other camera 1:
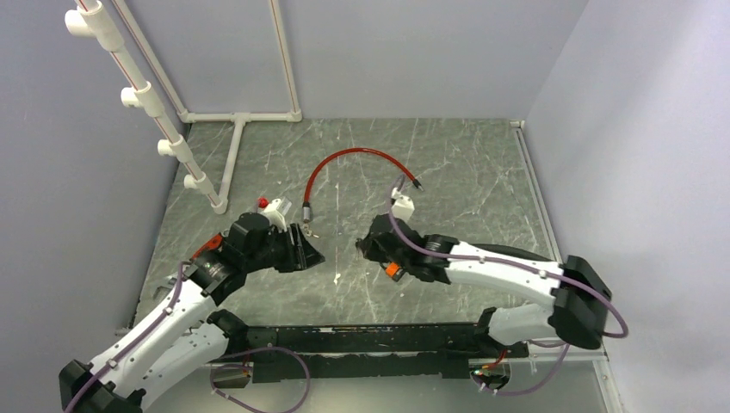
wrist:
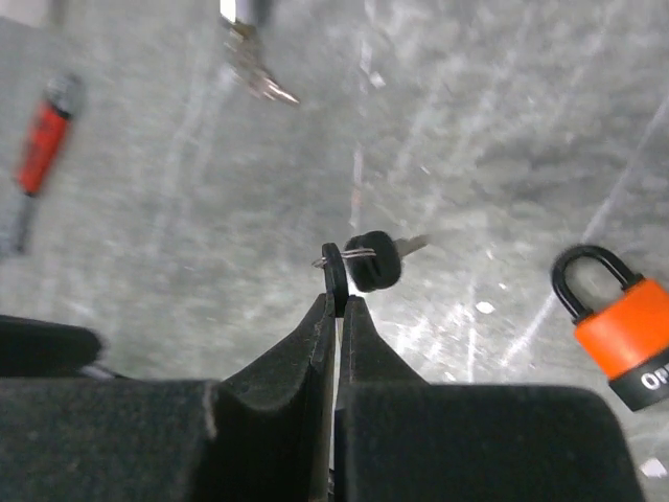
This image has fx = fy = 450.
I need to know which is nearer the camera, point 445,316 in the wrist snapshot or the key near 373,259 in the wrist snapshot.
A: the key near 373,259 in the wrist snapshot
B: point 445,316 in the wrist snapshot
A
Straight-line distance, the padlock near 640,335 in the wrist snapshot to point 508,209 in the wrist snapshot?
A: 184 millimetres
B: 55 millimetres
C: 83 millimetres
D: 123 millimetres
C
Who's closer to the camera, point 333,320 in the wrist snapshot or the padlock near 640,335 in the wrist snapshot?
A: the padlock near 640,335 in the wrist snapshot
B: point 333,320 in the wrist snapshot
B
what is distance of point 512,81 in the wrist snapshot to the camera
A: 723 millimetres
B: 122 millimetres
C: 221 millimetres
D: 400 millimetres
C
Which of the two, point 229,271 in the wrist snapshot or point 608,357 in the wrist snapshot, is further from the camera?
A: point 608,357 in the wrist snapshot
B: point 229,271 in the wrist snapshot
B
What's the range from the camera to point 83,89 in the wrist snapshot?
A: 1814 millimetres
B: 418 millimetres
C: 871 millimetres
B
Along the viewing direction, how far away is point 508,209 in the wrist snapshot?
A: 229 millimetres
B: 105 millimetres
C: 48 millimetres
A
